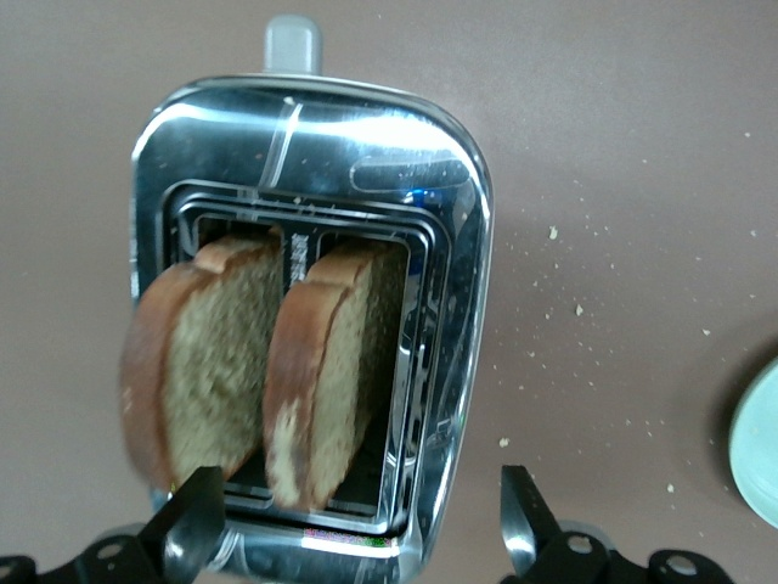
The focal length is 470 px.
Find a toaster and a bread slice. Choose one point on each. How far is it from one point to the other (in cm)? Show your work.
Toaster: pixel (322, 161), depth ≈ 17.7 cm
Bread slice: pixel (333, 346), depth ≈ 16.9 cm
Gap in the image plane ≈ 6.9 cm
Depth gap = 17.7 - 16.9 = 0.8 cm
Straight-line distance = √(gap in the image plane² + depth gap²) = √(6.9² + 0.8²) = 6.9 cm
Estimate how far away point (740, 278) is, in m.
0.35
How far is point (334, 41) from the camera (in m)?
0.33
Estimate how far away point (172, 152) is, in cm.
18.2
